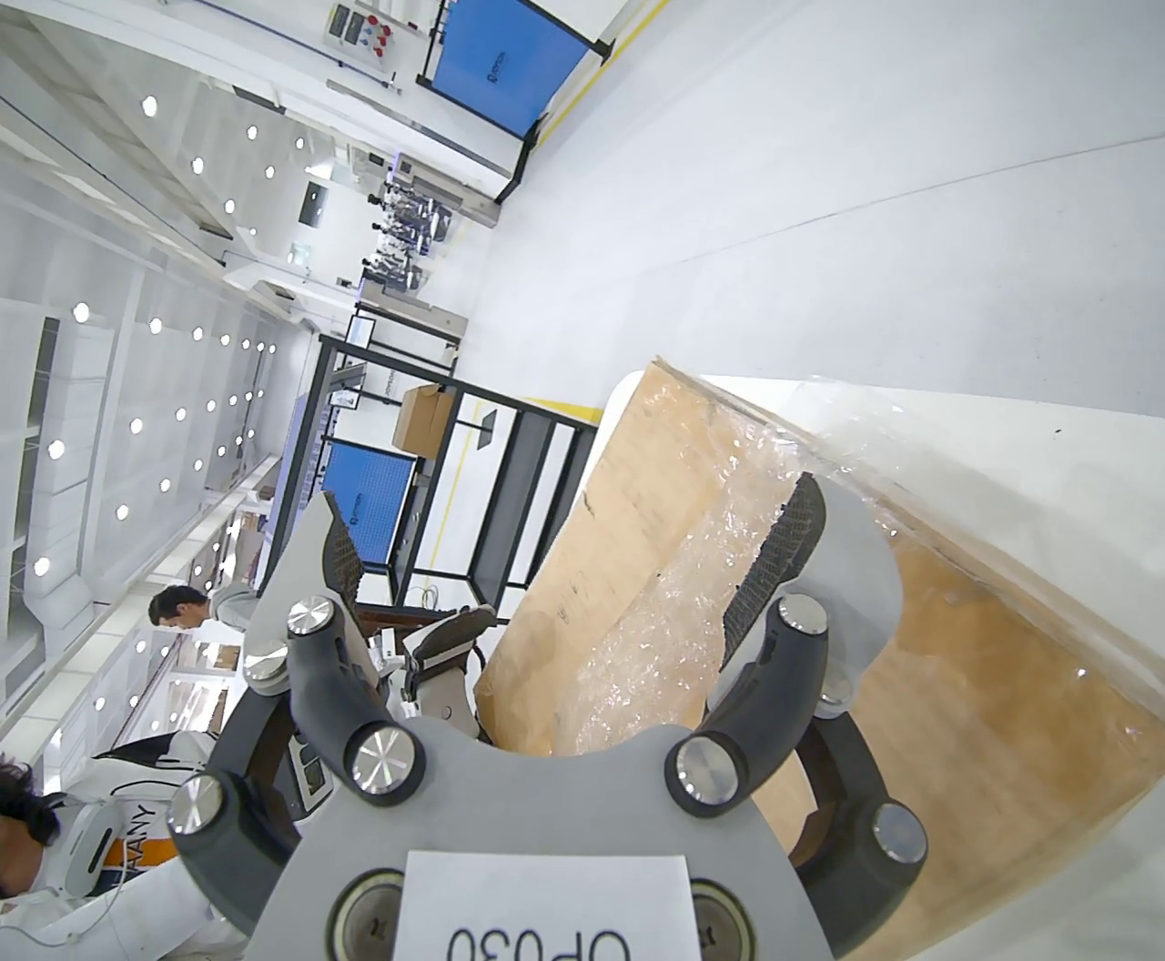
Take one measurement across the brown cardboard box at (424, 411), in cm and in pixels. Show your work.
True size ~ 21.4 cm
Endpoints: (412, 453), (433, 385)
Size in pixels = sqrt((433 - 412)**2 + (453 - 385)**2) = 71 px
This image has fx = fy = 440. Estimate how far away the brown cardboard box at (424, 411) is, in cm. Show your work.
Depth = focal length * true size / size in pixels = 440 * 21.4 / 71 = 132.6 cm
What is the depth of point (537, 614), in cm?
29.8
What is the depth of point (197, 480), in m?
5.156
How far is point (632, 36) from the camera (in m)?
2.398
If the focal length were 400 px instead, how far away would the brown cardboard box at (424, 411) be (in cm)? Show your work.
Depth = focal length * true size / size in pixels = 400 * 21.4 / 71 = 120.6 cm
